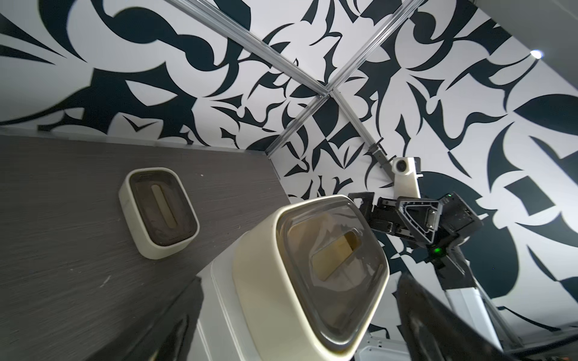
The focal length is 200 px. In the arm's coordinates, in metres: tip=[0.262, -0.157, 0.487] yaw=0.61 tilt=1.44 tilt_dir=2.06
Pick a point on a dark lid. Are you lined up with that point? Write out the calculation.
Dark lid: pixel (330, 250)
Spot straight below the gripper: below the picture
Gap right in the picture ≈ 0.081 m
Gap up in the picture ≈ 0.074 m
Picture right, in the arm's axes = (cos(yaw), sin(yaw)) = (cos(0.61), sin(0.61)) = (0.820, 0.573)
Picture up, in the arm's axes = (-sin(yaw), cos(yaw)) = (-0.573, 0.820)
Move = gap right × picture right + gap up × picture up = 0.081 × (0.820, 0.573) + 0.074 × (-0.573, 0.820) = (0.024, 0.107) m
Goal = tip + move = (0.262, -0.157) + (0.024, 0.107) = (0.286, -0.050) m
Distance to move = √(0.024² + 0.107²) = 0.110 m
Lined up (within 0.02 m)? 0.110 ≥ 0.02, so no
